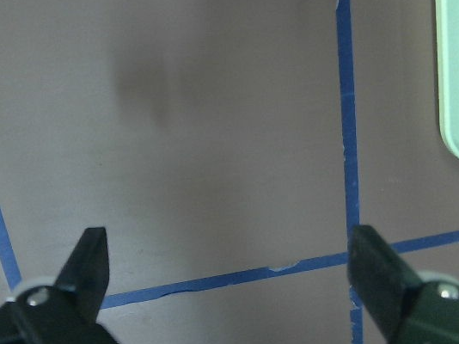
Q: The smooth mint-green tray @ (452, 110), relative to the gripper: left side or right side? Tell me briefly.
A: Pretty sure it's right.
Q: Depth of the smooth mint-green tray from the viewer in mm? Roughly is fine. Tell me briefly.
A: 273 mm from the camera.
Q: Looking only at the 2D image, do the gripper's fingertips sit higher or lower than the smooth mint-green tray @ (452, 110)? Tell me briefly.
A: In the 2D image, the gripper's fingertips appear lower than the smooth mint-green tray @ (452, 110).
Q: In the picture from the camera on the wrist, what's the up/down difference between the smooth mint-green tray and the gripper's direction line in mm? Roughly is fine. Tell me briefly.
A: Should be 33 mm up.
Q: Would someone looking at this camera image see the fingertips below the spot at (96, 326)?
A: No.
